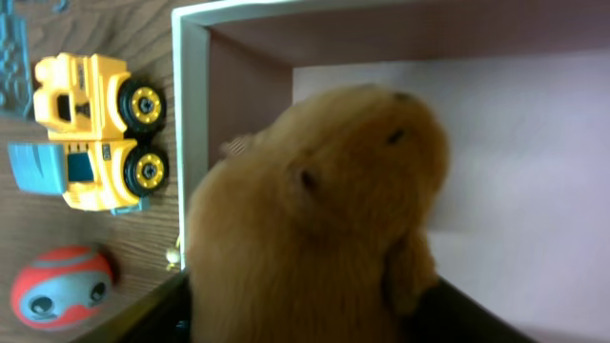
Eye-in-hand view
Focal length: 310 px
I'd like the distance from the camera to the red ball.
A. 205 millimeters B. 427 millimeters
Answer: A. 205 millimeters
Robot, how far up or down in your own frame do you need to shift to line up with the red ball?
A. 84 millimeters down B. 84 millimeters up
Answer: A. 84 millimeters down
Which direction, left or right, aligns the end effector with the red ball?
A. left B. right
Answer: A. left
